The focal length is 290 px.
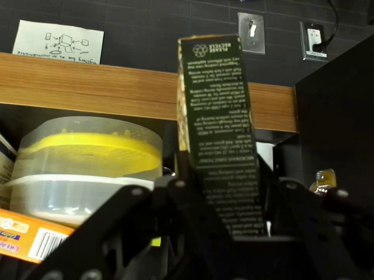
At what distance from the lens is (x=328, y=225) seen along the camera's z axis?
96 millimetres

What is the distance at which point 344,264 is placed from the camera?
0.251 ft

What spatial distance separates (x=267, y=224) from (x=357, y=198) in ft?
0.130

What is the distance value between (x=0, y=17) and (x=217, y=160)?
66.9 centimetres

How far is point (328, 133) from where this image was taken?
28.1cm

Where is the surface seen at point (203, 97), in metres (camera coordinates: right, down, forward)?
(0.008, -0.022, 0.147)

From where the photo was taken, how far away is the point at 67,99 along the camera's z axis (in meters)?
0.287

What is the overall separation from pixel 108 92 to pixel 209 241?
247 mm

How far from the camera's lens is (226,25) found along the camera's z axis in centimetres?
71.0

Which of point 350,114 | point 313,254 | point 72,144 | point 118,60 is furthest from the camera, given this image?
point 118,60

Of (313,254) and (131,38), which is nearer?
(313,254)

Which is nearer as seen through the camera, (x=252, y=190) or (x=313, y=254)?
(x=313, y=254)

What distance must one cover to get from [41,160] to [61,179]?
4.1 centimetres

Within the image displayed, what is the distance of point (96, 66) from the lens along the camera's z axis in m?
0.305

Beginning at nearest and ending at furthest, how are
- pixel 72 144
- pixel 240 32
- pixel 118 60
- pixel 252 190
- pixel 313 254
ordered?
pixel 313 254 → pixel 252 190 → pixel 72 144 → pixel 118 60 → pixel 240 32

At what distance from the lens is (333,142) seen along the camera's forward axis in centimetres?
27.2

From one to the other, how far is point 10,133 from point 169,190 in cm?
32.3

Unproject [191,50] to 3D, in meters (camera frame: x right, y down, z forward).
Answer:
(0.002, -0.048, 0.154)

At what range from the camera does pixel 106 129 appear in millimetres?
305

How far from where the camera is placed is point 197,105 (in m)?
0.146

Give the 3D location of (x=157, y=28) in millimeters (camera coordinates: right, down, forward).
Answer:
(-69, -262, 665)

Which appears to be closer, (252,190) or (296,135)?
(252,190)

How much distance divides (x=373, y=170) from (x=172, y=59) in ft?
1.647
